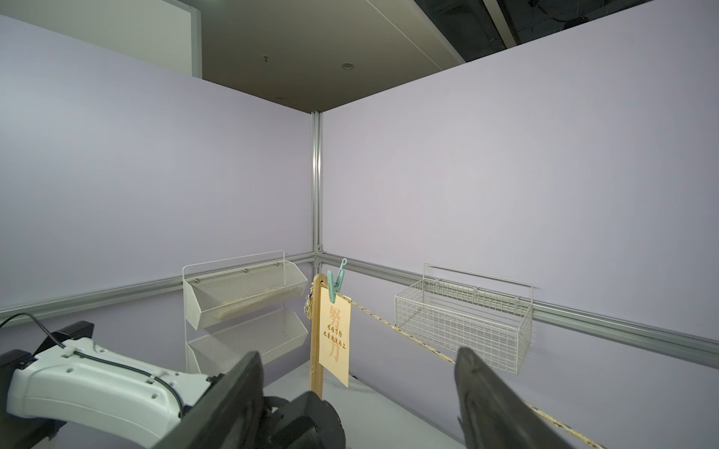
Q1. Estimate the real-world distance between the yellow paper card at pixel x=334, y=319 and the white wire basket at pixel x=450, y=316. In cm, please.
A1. 38.6 cm

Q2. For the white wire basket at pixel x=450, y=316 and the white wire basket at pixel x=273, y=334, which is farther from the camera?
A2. The white wire basket at pixel x=273, y=334

